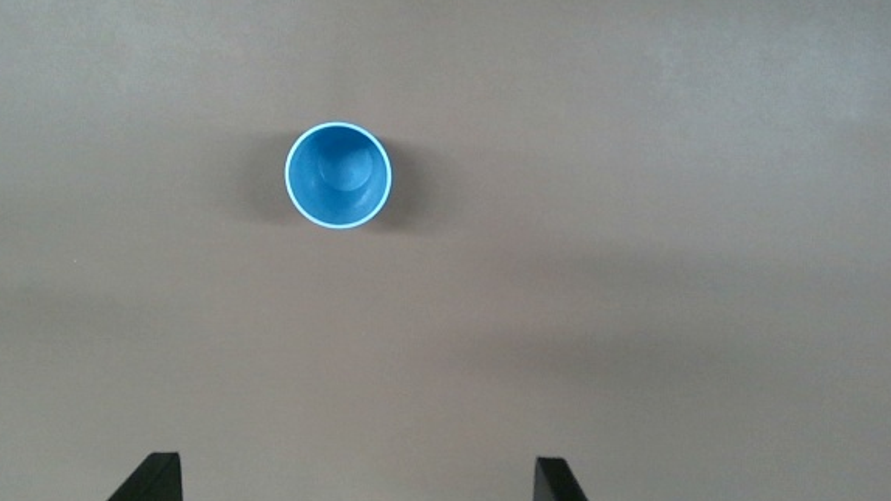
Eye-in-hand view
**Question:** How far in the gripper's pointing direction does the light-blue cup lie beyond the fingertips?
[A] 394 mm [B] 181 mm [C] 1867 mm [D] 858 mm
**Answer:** [A]

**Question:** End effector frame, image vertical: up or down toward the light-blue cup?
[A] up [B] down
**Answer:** [A]

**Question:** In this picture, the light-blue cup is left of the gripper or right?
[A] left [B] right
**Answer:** [A]

